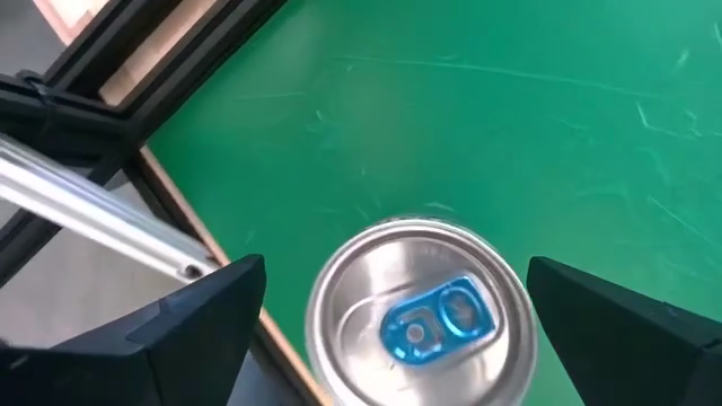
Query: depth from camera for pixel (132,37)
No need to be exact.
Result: It's about 10 in away.
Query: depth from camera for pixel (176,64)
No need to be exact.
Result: It's about 10 in away.
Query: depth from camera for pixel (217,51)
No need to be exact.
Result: It's about 10 in away.
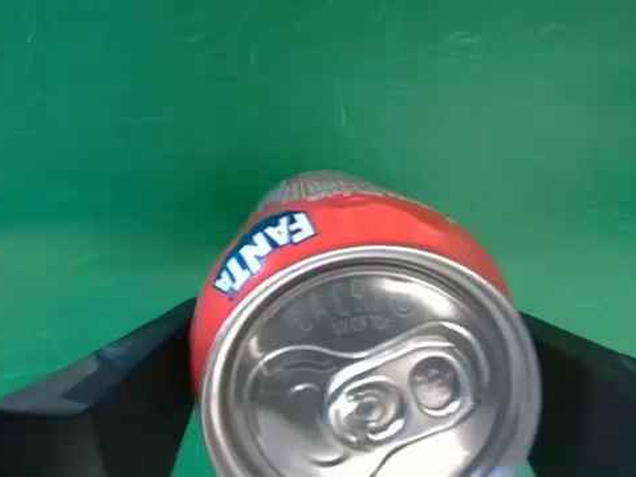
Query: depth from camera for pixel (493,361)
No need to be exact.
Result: It's about 3 in away.
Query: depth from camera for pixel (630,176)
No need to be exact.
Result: It's about 7 in away.
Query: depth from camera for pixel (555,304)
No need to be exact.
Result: It's about 8 in away.
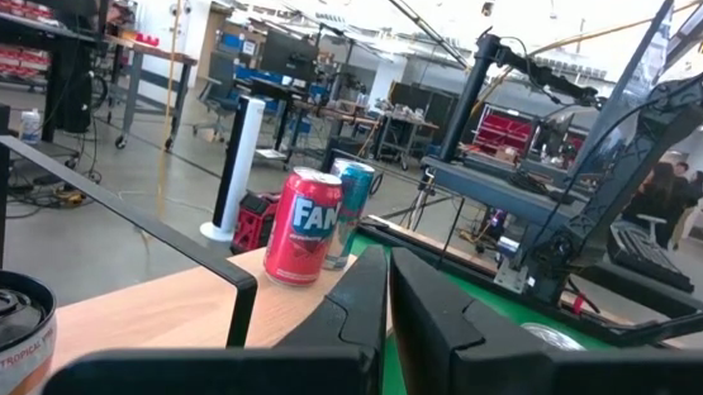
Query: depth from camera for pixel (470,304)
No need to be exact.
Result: It's about 3 in away.
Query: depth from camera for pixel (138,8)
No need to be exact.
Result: It's about 160 in away.
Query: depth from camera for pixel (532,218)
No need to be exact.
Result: It's about 29 in away.
